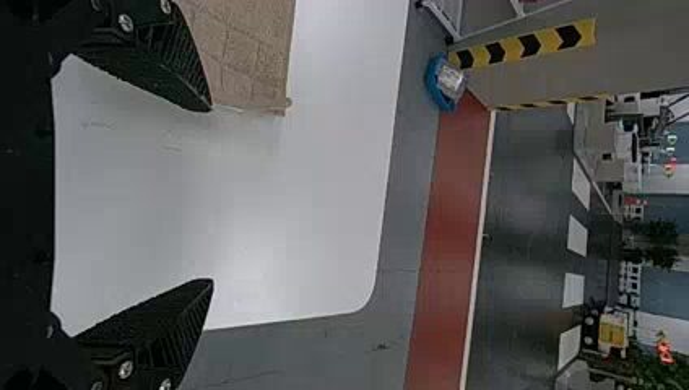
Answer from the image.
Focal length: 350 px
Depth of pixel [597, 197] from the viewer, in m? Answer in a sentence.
The camera is separated from pixel [597, 197] by 7.896 m.
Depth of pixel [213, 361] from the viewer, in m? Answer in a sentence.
The camera is separated from pixel [213, 361] by 1.142 m.
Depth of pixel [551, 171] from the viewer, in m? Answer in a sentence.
The camera is separated from pixel [551, 171] by 4.611 m.
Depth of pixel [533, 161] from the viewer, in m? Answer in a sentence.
The camera is separated from pixel [533, 161] by 3.957 m.
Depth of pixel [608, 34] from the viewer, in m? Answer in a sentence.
The camera is separated from pixel [608, 34] by 1.735 m.
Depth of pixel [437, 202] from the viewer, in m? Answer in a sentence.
The camera is separated from pixel [437, 202] by 2.258 m.
